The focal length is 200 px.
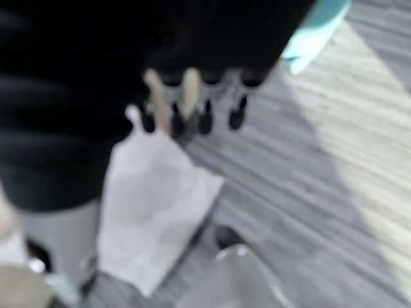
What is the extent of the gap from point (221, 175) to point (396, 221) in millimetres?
465

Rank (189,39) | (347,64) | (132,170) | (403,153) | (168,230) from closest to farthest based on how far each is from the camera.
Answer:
(189,39), (132,170), (168,230), (403,153), (347,64)

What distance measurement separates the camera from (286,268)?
53.2cm

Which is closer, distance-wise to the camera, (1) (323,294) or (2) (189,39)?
(2) (189,39)

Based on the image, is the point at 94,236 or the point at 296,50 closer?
the point at 94,236

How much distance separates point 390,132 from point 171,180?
64.6 centimetres

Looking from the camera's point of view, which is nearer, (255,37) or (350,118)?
(255,37)

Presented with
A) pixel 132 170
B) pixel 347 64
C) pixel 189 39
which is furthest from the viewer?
pixel 347 64

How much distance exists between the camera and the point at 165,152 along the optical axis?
1.547 ft

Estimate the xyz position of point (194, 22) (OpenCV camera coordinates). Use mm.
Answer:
(0, -45, 64)

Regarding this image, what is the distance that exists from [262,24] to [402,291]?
2.285 feet

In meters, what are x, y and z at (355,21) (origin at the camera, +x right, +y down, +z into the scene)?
(0.589, -0.525, 0.739)

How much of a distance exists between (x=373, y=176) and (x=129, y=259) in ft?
2.178

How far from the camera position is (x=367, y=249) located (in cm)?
50.6

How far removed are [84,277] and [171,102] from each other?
0.103m

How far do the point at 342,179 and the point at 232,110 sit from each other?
1.962 feet

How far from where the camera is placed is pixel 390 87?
2.071 ft

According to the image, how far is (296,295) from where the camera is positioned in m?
0.506

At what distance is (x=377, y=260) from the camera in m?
0.493

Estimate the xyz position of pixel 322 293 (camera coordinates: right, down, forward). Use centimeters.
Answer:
(31.0, 31.7, 49.5)

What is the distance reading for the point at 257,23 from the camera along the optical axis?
6.9cm

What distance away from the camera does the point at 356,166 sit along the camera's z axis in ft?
1.895

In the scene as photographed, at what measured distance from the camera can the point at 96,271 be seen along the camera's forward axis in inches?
3.12
